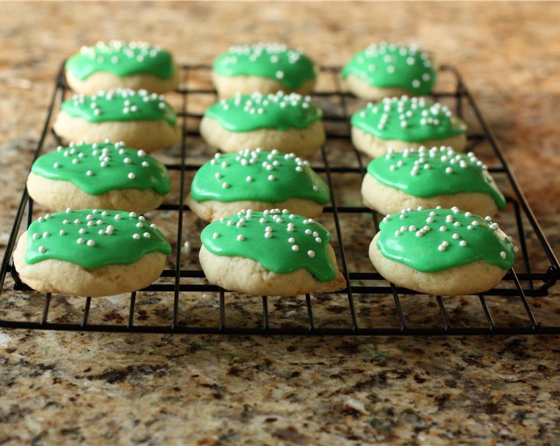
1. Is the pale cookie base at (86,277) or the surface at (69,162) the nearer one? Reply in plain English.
Should be the pale cookie base at (86,277).
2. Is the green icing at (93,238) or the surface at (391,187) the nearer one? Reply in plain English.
Should be the green icing at (93,238).
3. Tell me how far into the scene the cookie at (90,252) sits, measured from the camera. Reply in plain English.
Approximately 43.6 cm.
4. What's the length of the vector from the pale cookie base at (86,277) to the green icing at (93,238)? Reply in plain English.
approx 1.7 cm
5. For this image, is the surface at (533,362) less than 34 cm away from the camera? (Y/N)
N
